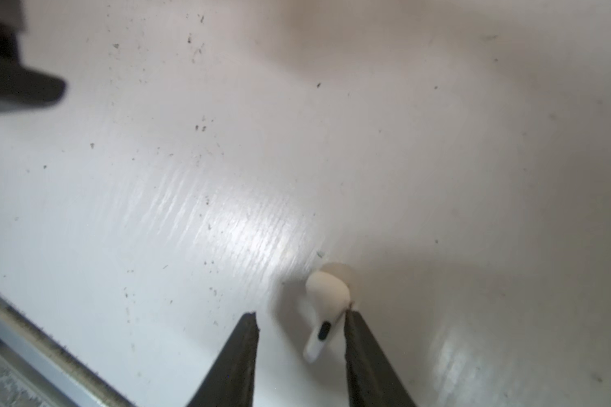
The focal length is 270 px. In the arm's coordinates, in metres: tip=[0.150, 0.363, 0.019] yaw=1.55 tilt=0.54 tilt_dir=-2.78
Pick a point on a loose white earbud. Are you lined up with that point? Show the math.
Loose white earbud: at (327, 298)
Where the gripper would land: (304, 314)
Offset right in the image ≈ 0.009 m
Offset up in the image ≈ 0.007 m
Image right, in the arm's axes = (cos(yaw), sin(yaw)) = (cos(1.55), sin(1.55)) = (0.021, 1.000)
Image up, in the arm's axes = (-sin(yaw), cos(yaw)) = (-1.000, 0.021)
Move = offset right · image right + offset up · image up = 0.009 · (0.021, 1.000) + 0.007 · (-1.000, 0.021) = (-0.007, 0.009) m
Goal = tip + move = (0.150, 0.363) + (-0.007, 0.009) = (0.143, 0.372) m
Length of the move = √((-0.007)² + 0.009²) = 0.011 m
Lined up (within 0.02 m)? 0.011 < 0.02, so yes
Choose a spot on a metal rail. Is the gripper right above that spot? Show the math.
Metal rail: at (27, 332)
Where the gripper would land: (304, 314)
Offset right in the image ≈ -0.143 m
Offset up in the image ≈ -0.023 m
Image right, in the arm's axes = (cos(yaw), sin(yaw)) = (cos(1.55), sin(1.55)) = (0.021, 1.000)
Image up, in the arm's axes = (-sin(yaw), cos(yaw)) = (-1.000, 0.021)
Move = offset right · image right + offset up · image up = -0.143 · (0.021, 1.000) + (-0.023) · (-1.000, 0.021) = (0.020, -0.143) m
Goal = tip + move = (0.150, 0.363) + (0.020, -0.143) = (0.170, 0.220) m
Length of the move = √(0.020² + (-0.143)²) = 0.144 m
Lined up (within 0.02 m)? 0.144 ≥ 0.02, so no
